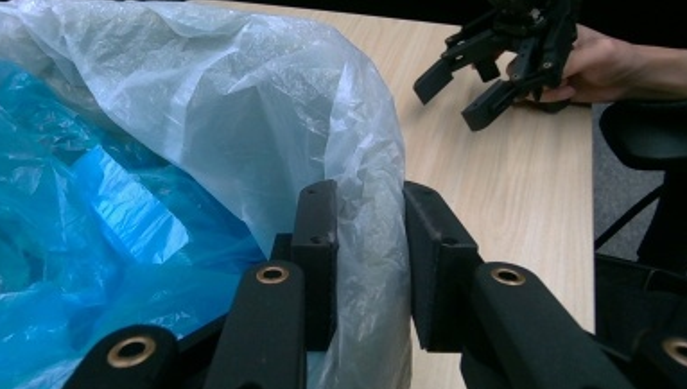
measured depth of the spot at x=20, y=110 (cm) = 16
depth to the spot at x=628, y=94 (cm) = 38
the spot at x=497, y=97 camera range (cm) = 30
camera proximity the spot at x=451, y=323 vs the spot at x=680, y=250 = spot at x=451, y=323
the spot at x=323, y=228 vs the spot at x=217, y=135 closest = spot at x=323, y=228
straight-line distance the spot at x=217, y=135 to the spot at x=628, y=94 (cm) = 40
